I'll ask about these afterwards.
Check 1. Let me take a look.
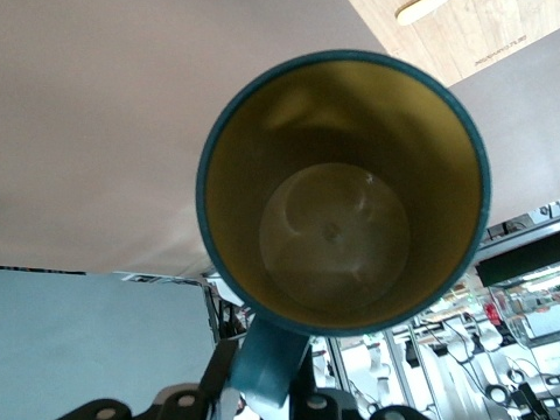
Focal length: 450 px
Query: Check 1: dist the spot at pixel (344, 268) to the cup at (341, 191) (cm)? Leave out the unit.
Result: 3.5
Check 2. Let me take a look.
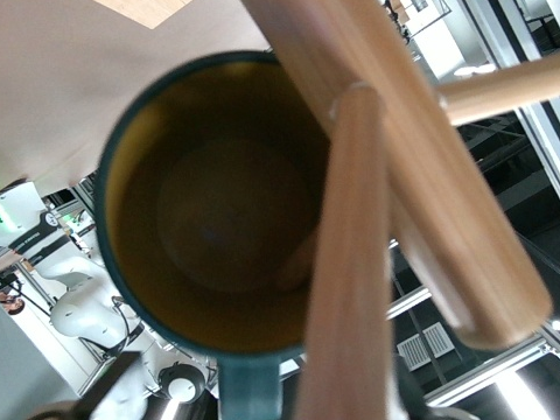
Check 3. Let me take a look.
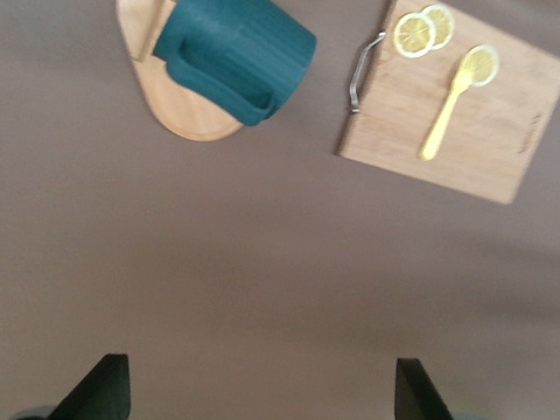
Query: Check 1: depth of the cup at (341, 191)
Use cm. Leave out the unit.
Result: 20.4
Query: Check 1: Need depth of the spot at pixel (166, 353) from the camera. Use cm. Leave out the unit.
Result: 188.1
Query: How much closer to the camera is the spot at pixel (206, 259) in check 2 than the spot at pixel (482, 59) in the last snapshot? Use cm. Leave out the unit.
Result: 49.2
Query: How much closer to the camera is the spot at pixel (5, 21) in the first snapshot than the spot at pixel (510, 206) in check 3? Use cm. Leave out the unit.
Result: 36.4
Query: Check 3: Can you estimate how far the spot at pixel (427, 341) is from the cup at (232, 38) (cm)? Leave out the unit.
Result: 73.5
